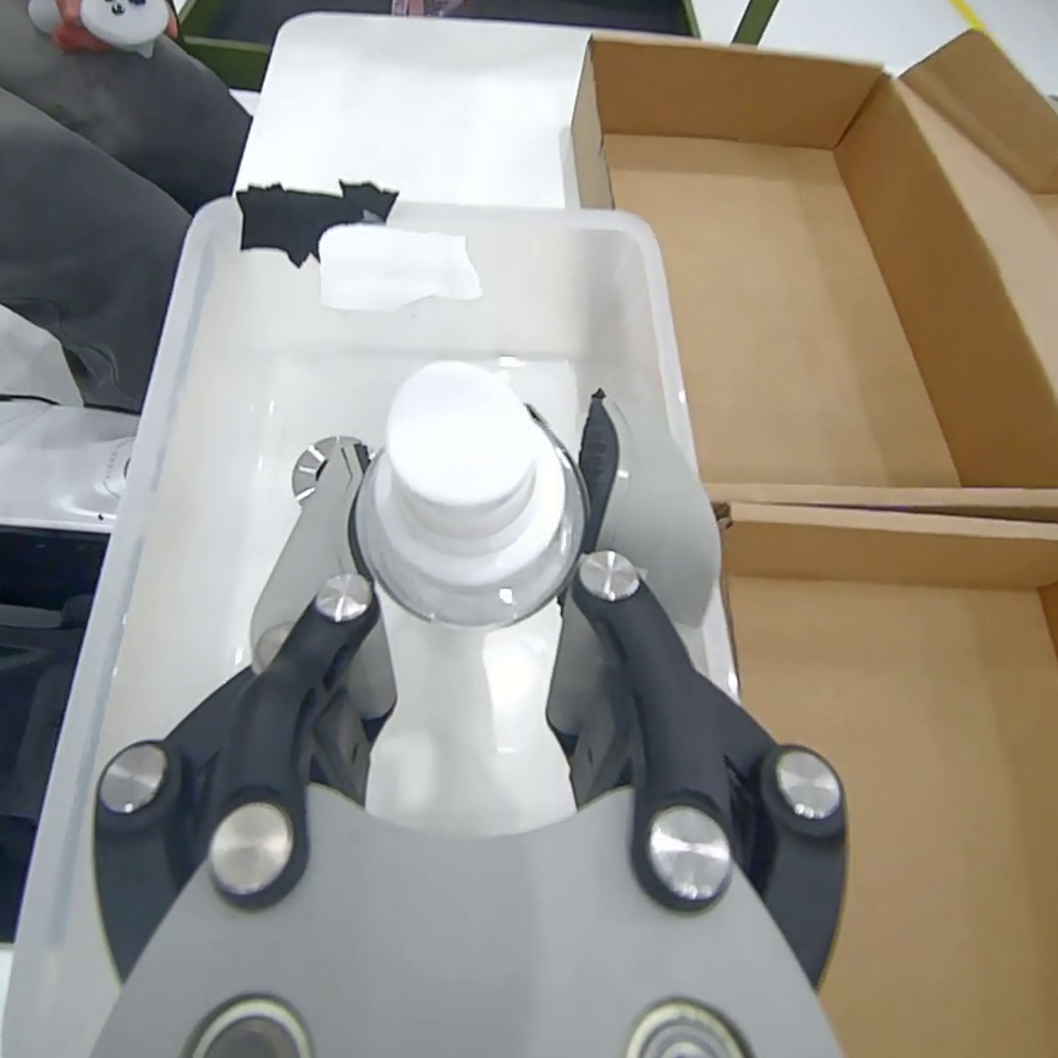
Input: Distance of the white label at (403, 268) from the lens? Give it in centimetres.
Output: It's about 27.3 cm away.
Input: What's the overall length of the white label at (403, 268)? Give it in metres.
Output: It's 0.072 m long.
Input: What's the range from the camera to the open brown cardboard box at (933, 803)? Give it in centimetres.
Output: 24.6 cm.
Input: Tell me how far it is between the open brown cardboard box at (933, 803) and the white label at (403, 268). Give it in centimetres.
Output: My estimate is 34.3 cm.
